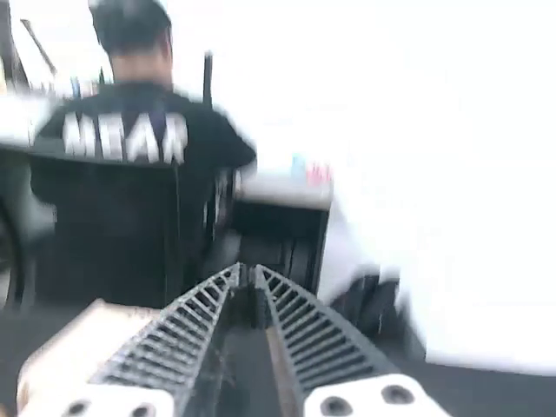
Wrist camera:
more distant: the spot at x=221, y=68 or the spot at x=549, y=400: The spot at x=221, y=68.
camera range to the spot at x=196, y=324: 0.10 metres.
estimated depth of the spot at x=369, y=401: 0.07 metres.
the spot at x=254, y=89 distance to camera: 1.83 metres.
